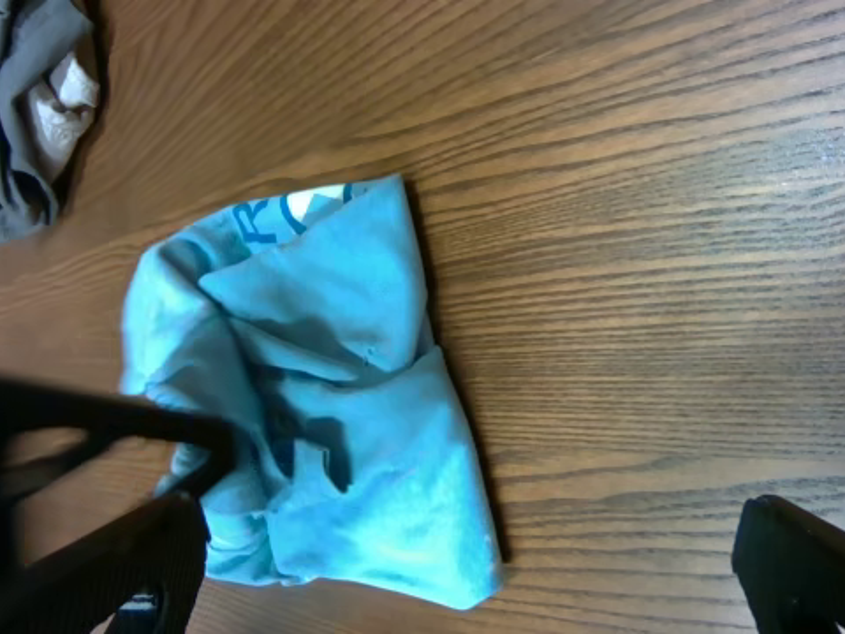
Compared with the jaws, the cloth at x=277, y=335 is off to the left.
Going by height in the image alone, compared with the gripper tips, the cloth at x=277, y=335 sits higher.
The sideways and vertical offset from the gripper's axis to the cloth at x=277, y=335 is 0.10 m to the left and 0.06 m down.
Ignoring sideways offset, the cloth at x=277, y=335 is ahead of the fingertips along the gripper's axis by 0.19 m.
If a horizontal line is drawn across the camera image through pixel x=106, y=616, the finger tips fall above it.
